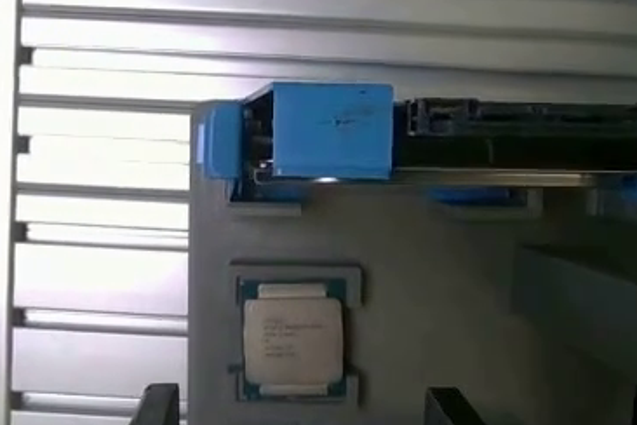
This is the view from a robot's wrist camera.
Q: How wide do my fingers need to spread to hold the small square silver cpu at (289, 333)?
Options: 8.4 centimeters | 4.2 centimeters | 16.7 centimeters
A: 4.2 centimeters
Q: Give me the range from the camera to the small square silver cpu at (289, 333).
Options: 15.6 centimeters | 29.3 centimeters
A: 29.3 centimeters
